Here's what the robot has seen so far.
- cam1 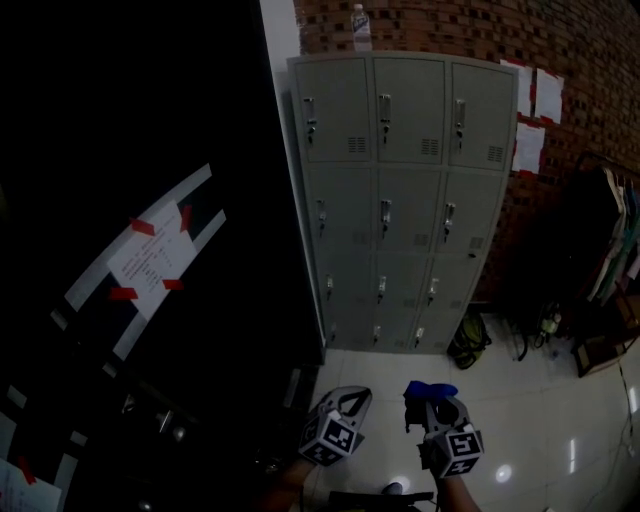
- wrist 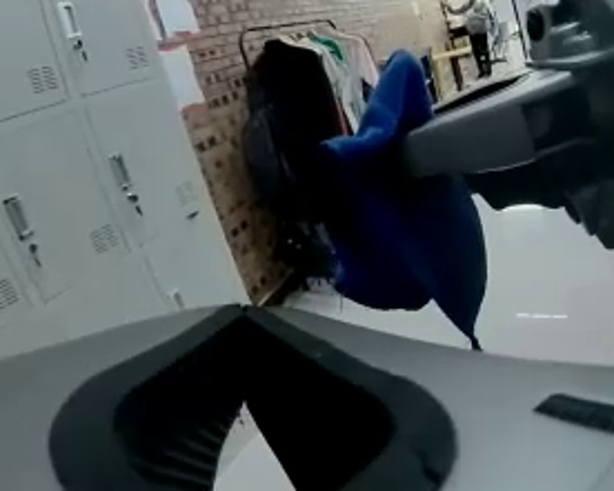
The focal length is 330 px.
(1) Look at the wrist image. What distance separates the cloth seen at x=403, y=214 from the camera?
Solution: 17.7 centimetres
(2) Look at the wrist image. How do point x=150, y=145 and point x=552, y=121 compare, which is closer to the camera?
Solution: point x=552, y=121
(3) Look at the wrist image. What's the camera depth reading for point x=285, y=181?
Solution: 157.4 centimetres
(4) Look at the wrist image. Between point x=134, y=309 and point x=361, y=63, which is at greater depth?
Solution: point x=361, y=63
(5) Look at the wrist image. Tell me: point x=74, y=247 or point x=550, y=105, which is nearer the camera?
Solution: point x=550, y=105
